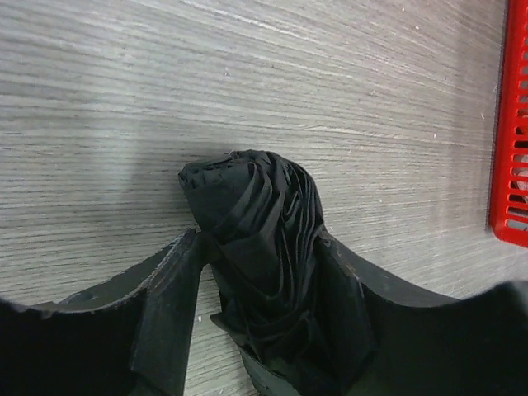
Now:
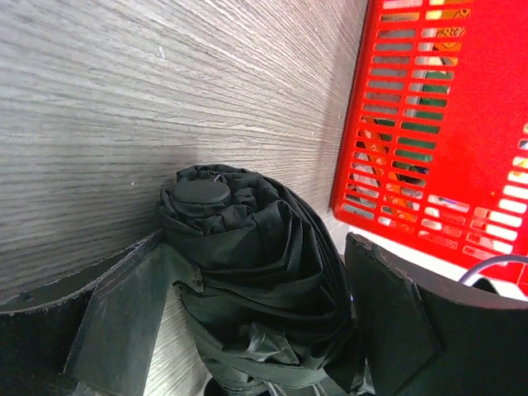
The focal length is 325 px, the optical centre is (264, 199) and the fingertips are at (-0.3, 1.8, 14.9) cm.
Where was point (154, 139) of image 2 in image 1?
[227, 137]
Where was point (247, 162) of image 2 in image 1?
[337, 162]
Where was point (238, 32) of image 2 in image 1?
[306, 46]
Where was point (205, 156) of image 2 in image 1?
[283, 154]
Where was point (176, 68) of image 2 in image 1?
[243, 82]
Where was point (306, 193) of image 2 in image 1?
[438, 203]
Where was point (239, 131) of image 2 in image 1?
[322, 132]
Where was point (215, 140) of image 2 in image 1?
[293, 140]
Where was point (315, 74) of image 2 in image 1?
[426, 72]
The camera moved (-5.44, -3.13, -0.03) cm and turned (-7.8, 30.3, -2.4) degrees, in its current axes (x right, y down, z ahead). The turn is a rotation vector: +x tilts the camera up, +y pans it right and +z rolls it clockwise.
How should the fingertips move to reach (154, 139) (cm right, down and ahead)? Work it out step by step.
In image 1: (227, 137)
Lens distortion: small
With the camera's turn undone = (227, 137) rotated by (7.8, -30.3, 2.4) degrees = (19, 61)
Disparity in x = 19 - 154 = -135 px
Pixels from centre = 19 - 264 = -245 px
Depth = (focal length * move right - pixels from centre * move ahead) / disparity = (325 * (-5.44) - (-245) * (-0.03)) / (-135) = (-1768 - 7.35) / (-135) = -1775.35 / (-135) = 13.2 cm
Right of the camera = (x - centre x) * depth / focal length = (154 - 264) * 13.2 / 325 = -4.5 cm
Down from the camera = (y - centre y) * depth / focal length = (139 - 199) * 13.2 / 325 = -2.4 cm
From the fingertips = (right, down, depth) - fingertips = (-4.5, -2.4, 13.2) - (-0.3, 1.8, 14.9) = (-4.2, -4.2, -1.7) cm
If I closed now, would that point be between the fingertips? no
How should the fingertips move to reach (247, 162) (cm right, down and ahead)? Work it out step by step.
In image 1: (337, 162)
Lens distortion: small
With the camera's turn undone = (337, 162) rotated by (7.8, -30.3, 2.4) degrees = (163, 113)
Disparity in x = 163 - 247 = -84 px
Pixels from centre = 163 - 264 = -101 px
Depth = (focal length * move right - pixels from centre * move ahead) / disparity = (325 * (-5.44) - (-101) * (-0.03)) / (-84) = (-1768 - 3.03) / (-84) = -1771.03 / (-84) = 21.1 cm
Right of the camera = (x - centre x) * depth / focal length = (247 - 264) * 21.1 / 325 = -1.1 cm
Down from the camera = (y - centre y) * depth / focal length = (162 - 199) * 21.1 / 325 = -2.4 cm
From the fingertips = (right, down, depth) - fingertips = (-1.1, -2.4, 21.1) - (-0.3, 1.8, 14.9) = (-0.8, -4.2, 6.2) cm
If I closed now, would that point be between the fingertips? no
